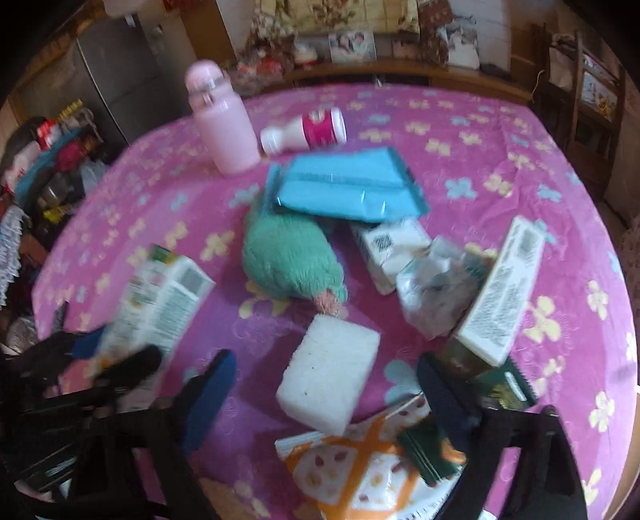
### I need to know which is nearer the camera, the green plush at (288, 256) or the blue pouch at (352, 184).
That would be the green plush.

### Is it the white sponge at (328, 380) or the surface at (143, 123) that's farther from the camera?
The surface at (143, 123).

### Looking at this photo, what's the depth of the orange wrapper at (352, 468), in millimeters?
91 millimeters from the camera.

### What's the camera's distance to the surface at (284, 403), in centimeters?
Somewhere near 10.7 centimeters.

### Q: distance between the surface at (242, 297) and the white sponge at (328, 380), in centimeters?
My estimate is 11.4 centimeters.

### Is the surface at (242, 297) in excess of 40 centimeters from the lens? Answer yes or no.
No.

